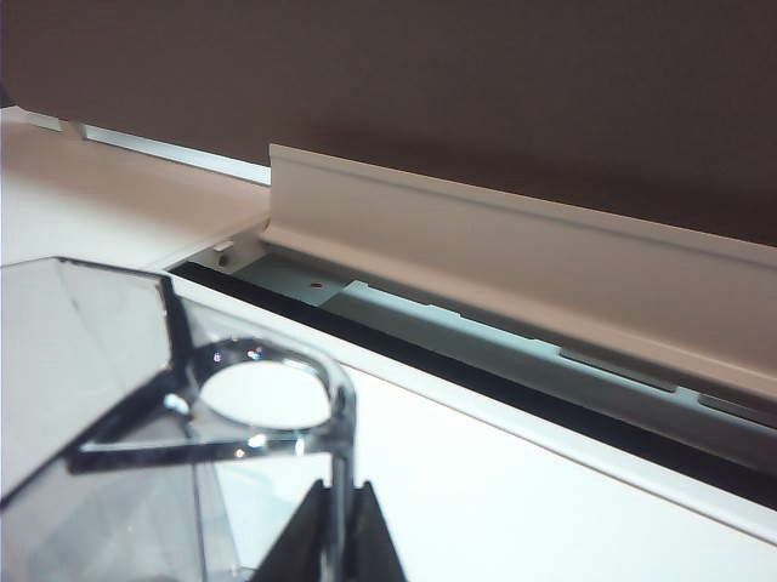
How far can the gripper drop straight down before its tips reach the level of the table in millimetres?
79

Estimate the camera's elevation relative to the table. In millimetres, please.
159

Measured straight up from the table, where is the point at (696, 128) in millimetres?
96

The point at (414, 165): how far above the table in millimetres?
50

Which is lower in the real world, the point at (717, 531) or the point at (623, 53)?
point at (717, 531)

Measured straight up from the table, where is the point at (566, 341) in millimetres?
0

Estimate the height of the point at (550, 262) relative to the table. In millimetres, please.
26

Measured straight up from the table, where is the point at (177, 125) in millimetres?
42

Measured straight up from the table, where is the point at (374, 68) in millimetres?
107

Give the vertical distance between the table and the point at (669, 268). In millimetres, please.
37

